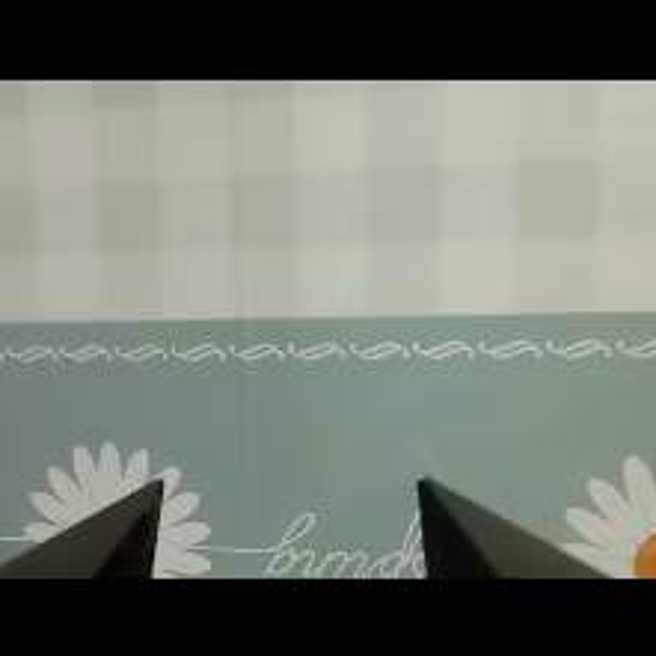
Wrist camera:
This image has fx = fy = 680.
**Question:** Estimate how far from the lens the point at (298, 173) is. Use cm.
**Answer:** approximately 40.7 centimeters

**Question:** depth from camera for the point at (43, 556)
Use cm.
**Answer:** approximately 13.4 centimeters

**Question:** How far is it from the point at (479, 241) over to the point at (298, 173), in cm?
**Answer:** approximately 11.2 centimeters

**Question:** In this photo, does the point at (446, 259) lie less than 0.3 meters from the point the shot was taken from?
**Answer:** no

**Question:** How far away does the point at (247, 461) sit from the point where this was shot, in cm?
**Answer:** approximately 40.9 centimeters

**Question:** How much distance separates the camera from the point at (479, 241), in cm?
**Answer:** approximately 39.4 centimeters

